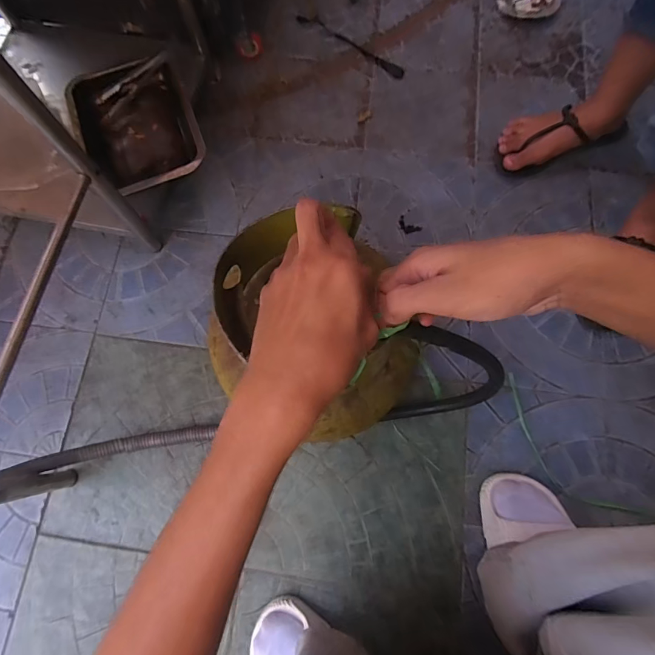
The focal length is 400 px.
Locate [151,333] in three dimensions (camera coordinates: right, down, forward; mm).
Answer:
(-284, 11, 629)

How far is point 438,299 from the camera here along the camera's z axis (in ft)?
0.85

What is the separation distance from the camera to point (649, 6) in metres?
0.51

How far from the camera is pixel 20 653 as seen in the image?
20.39 inches

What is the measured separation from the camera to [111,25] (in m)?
0.70

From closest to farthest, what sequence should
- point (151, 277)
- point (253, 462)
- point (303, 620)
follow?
point (253, 462)
point (303, 620)
point (151, 277)

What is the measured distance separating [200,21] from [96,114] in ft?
0.79

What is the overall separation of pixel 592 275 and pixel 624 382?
484 mm

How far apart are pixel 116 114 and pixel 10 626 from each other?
2.549 feet

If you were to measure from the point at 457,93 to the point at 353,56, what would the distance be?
0.685 feet

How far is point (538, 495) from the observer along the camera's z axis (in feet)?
1.80

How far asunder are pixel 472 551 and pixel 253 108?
0.81 m

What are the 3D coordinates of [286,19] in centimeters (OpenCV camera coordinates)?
(-8.4, -61.5, 79.4)

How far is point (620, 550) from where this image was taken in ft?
0.74

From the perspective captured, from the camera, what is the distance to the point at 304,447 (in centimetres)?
59.2

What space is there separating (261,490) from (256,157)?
2.113 feet

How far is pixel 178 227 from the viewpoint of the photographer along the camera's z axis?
2.224 ft

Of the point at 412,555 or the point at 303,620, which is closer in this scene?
the point at 303,620

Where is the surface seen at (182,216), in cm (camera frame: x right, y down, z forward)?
(-25.3, -19.4, 68.5)

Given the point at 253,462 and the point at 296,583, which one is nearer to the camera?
the point at 253,462

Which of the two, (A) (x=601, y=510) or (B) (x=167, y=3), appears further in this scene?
(B) (x=167, y=3)

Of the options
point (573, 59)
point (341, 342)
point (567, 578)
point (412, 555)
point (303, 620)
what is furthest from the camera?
point (573, 59)

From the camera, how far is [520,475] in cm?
56.8
